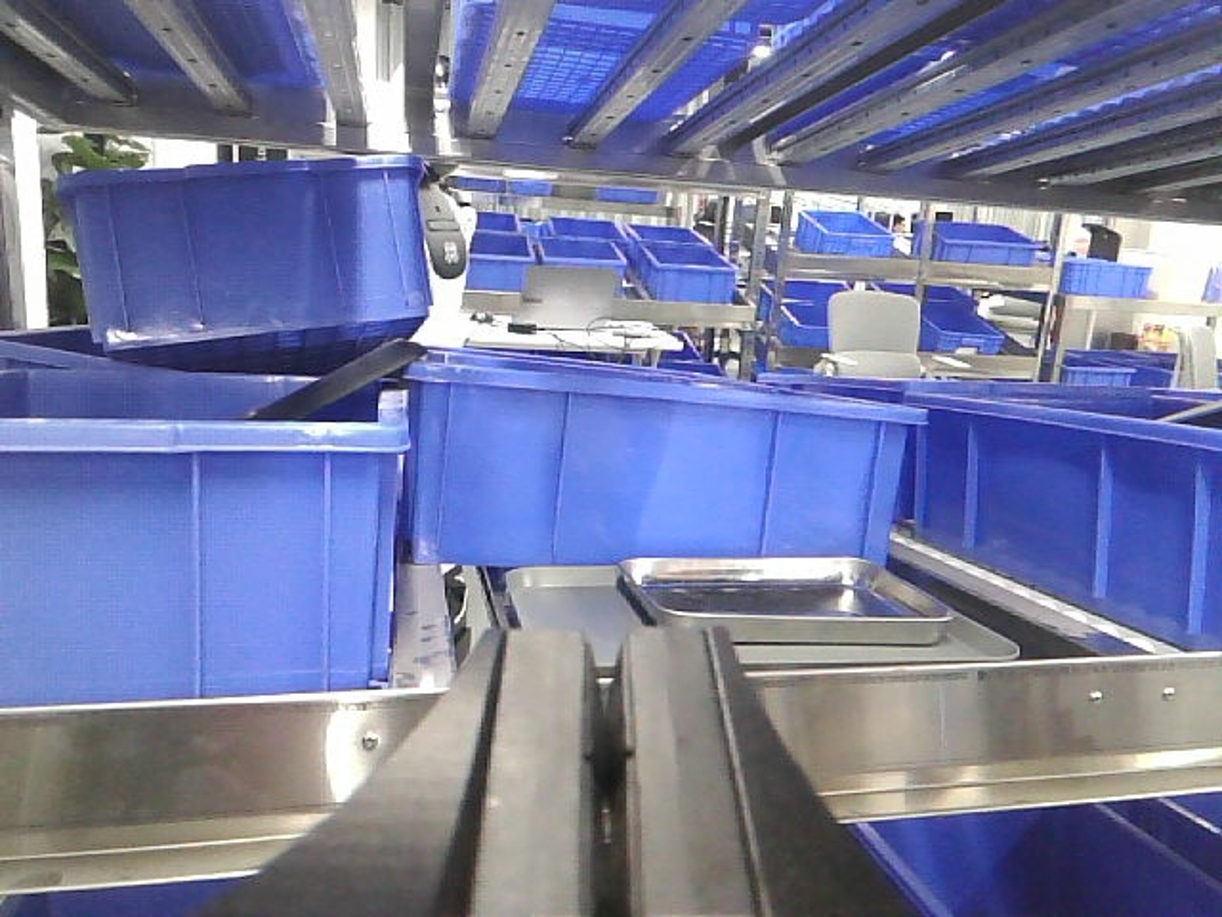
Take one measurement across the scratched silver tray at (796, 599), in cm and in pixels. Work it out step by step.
Actual span ≈ 24.7 cm
Endpoints: (628, 597), (939, 602)
Span in the image = √((939 − 628)² + (602 − 597)²) = 311 px
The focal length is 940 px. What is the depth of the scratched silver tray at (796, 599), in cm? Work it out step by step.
Distance from the camera = focal length × actual span ÷ span in the image = 940 × 24.7 ÷ 311 = 74.7 cm
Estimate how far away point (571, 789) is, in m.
0.086
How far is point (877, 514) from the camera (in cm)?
89.1
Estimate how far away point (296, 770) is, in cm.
51.8
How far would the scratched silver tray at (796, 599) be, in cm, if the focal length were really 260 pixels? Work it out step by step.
Distance from the camera = focal length × actual span ÷ span in the image = 260 × 24.7 ÷ 311 = 20.6 cm
